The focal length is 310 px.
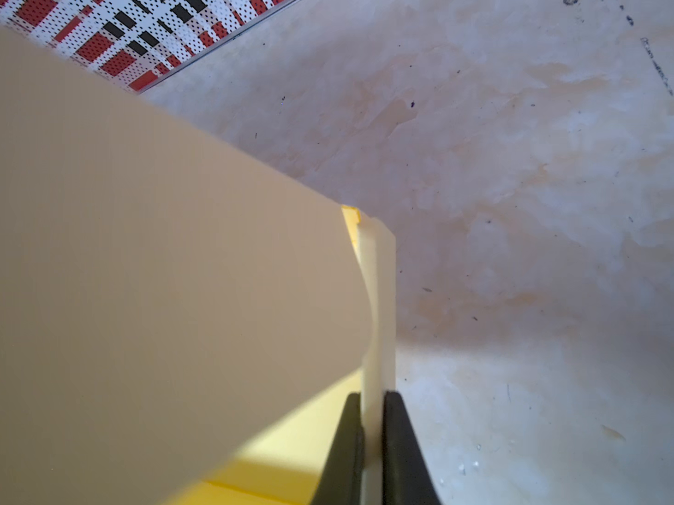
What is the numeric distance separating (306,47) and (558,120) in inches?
10.67

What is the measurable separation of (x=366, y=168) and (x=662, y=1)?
0.695 feet

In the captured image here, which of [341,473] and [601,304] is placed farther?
[601,304]

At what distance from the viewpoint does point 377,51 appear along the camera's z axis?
282mm

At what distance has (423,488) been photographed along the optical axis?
62 mm

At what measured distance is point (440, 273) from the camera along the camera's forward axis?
0.20m

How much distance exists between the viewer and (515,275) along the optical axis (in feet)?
0.58

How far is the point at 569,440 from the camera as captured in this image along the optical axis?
0.15 m

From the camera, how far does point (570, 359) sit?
155mm

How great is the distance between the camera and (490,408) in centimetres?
17.1

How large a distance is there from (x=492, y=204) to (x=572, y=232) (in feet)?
0.16

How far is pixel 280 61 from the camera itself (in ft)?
1.17

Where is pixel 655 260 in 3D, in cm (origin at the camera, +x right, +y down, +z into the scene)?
(16.4, 0.4, 14.4)

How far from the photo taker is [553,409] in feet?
0.51

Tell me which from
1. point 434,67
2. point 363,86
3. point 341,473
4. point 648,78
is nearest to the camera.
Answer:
point 341,473

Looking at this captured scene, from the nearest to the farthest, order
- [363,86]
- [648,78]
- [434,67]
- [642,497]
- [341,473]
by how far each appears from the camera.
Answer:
[341,473] → [642,497] → [648,78] → [434,67] → [363,86]

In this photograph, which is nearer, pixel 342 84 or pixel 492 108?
pixel 492 108

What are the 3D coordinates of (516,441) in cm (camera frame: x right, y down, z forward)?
(9.6, 9.4, 16.1)

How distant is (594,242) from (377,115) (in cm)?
18.3

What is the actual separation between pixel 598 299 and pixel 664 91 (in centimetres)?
12.0

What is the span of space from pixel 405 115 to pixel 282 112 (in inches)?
5.80

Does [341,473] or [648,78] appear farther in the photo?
[648,78]

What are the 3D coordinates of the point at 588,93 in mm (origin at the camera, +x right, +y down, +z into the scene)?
(159, -94, 177)
